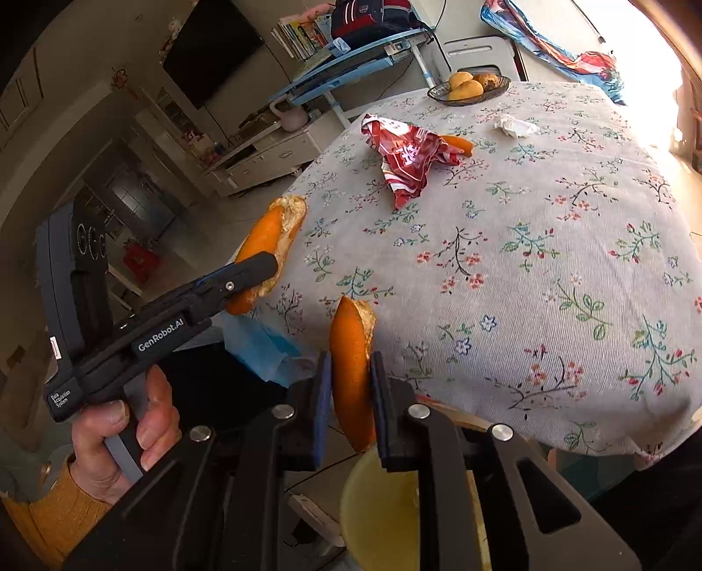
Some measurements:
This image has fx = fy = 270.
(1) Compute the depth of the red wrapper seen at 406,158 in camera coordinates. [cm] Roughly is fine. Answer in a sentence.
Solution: From where the picture was taken, the red wrapper seen at 406,158 is about 24 centimeters away.
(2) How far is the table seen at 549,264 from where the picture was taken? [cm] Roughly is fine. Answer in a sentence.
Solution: The scene depth at the table seen at 549,264 is 13 centimeters.
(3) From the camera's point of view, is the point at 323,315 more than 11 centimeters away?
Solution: Yes.
